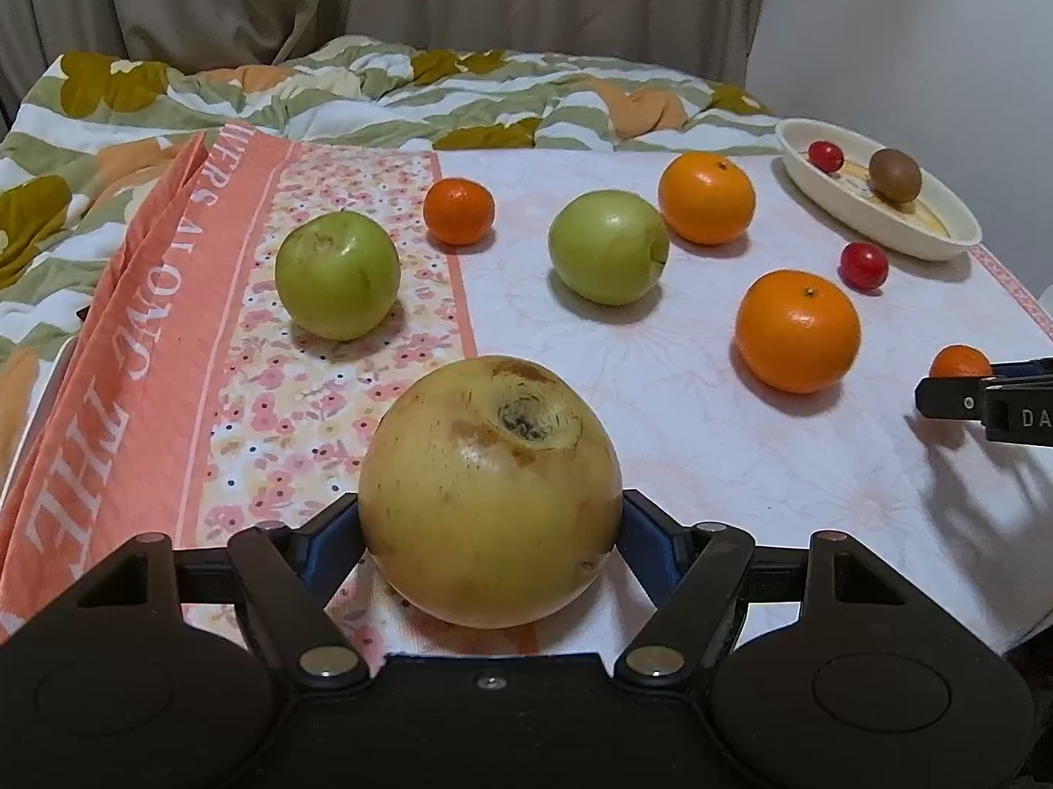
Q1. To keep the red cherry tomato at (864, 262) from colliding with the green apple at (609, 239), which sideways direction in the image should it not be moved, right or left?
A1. left

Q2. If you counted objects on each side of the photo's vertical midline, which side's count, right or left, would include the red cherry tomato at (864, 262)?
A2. right

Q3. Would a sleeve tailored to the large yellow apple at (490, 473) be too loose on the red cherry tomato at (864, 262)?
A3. yes

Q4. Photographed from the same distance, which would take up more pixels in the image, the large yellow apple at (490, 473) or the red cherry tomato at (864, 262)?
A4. the large yellow apple

